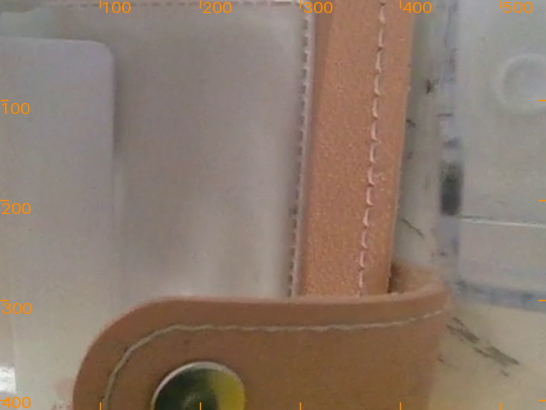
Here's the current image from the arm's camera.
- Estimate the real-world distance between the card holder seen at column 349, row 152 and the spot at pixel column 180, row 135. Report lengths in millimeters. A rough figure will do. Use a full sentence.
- From the card holder seen at column 349, row 152 to the spot at pixel column 180, row 135 it is 25 millimetres.
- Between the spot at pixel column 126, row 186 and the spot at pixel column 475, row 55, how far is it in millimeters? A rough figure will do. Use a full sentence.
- Taking depth into account, the spot at pixel column 475, row 55 and the spot at pixel column 126, row 186 are 53 millimetres apart.
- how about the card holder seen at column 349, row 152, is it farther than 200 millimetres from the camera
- no
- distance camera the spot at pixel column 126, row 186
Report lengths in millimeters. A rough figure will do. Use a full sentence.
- Along the camera's viewing axis, the spot at pixel column 126, row 186 is 90 millimetres out.
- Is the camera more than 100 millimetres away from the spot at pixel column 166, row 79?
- no
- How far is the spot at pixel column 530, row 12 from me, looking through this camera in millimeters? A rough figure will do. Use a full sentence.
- By my estimate, the spot at pixel column 530, row 12 is 75 millimetres from the camera.
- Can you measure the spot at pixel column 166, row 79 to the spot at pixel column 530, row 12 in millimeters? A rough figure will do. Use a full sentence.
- From the spot at pixel column 166, row 79 to the spot at pixel column 530, row 12 it is 49 millimetres.
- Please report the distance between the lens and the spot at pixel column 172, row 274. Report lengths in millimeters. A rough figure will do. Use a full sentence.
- The spot at pixel column 172, row 274 has a depth from the camera of 90 millimetres.
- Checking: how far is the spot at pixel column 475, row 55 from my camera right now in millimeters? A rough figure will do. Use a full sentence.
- Seen from the camera, the spot at pixel column 475, row 55 lies at a depth of 78 millimetres.
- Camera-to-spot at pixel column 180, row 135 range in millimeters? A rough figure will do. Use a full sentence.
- The spot at pixel column 180, row 135 appears at a camera distance of 87 millimetres.
